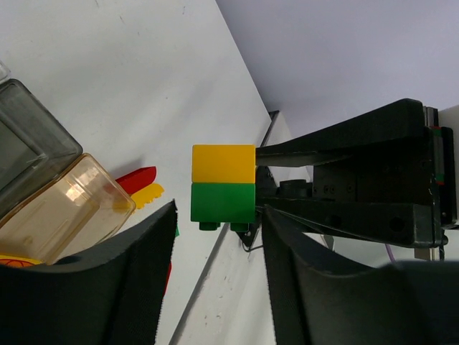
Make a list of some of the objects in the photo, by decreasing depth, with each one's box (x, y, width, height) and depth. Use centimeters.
yellow plastic piece: [131, 183, 33, 26]; 36.6 cm
red plastic piece: [116, 167, 40, 28]; 35.1 cm
clear plastic container: [0, 154, 136, 110]; 31.9 cm
clear plastic container: [0, 79, 82, 139]; 28.9 cm
yellow plastic piece: [192, 144, 63, 39]; 13.9 cm

